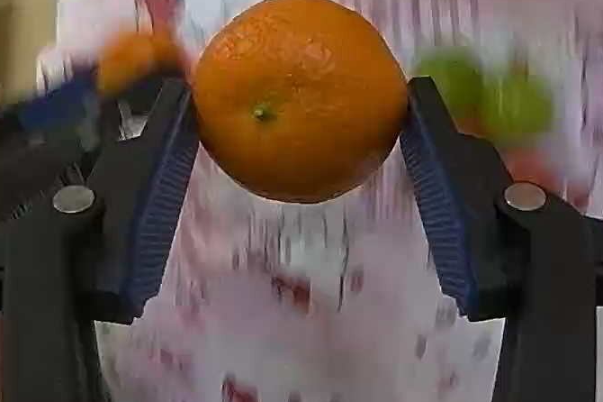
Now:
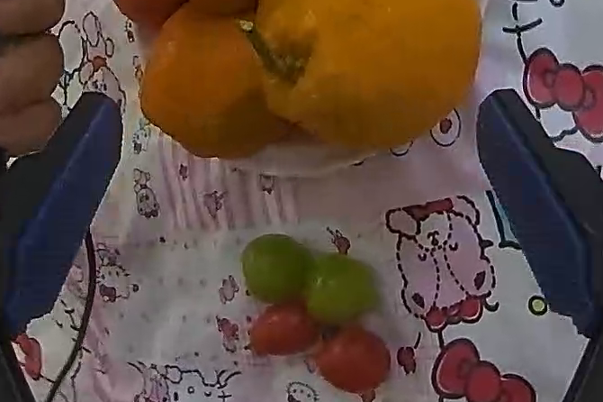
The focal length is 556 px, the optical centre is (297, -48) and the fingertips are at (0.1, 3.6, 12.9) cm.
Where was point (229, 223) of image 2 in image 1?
[398, 37]
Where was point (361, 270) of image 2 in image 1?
[544, 81]
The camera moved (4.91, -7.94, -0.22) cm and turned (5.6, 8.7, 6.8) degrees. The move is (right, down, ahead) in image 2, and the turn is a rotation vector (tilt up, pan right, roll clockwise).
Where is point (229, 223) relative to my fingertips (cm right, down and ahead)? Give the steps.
Match in image 1: (398, 37)
Lens distortion: too large to triangulate
Depth by eye ≈ 26.4 cm
Right of the camera ≈ -3.5 cm
Down from the camera ≈ 14.1 cm
From the fingertips = (right, down, depth) - fingertips = (-3.5, 14.1, 26.4) - (0.1, 3.6, 12.9) = (-3.6, 10.5, 13.5) cm
Is that point where the fingertips would close? no
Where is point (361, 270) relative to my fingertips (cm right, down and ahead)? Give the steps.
Match in image 1: (544, 81)
Lens distortion: too large to triangulate
Depth by eye ≈ 22.1 cm
Right of the camera ≈ 2.9 cm
Down from the camera ≈ 14.4 cm
From the fingertips = (right, down, depth) - fingertips = (2.9, 14.4, 22.1) - (0.1, 3.6, 12.9) = (2.8, 10.8, 9.2) cm
Is that point where the fingertips would close? no
